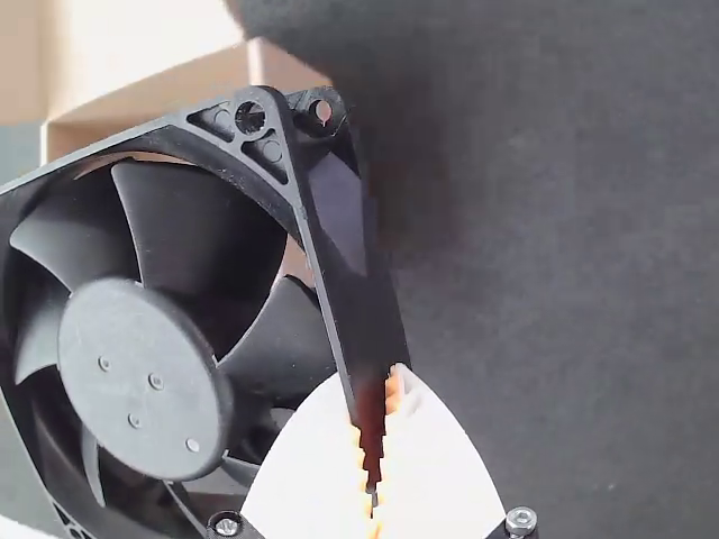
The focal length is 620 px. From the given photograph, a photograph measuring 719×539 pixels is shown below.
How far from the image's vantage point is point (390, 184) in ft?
1.16

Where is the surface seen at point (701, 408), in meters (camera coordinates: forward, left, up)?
(0.289, -0.185, -0.070)

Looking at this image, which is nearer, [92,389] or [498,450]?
[92,389]

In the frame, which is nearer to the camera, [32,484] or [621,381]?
[621,381]

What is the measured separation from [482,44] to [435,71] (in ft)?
0.11

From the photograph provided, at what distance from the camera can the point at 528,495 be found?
326 mm

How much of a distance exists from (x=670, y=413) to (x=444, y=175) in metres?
0.19

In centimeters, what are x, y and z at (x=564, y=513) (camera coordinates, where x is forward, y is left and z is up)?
(31.7, -11.3, -13.3)

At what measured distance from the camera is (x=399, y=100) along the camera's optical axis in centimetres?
35.0

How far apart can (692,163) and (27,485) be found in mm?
627

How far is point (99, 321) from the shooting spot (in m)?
0.15

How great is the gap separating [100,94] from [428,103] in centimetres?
19.2

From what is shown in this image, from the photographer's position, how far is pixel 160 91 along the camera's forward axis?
321 mm

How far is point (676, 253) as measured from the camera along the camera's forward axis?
296 millimetres

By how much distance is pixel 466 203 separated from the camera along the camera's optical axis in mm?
338

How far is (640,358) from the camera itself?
304 mm

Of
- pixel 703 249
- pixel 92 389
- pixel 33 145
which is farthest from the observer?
pixel 33 145

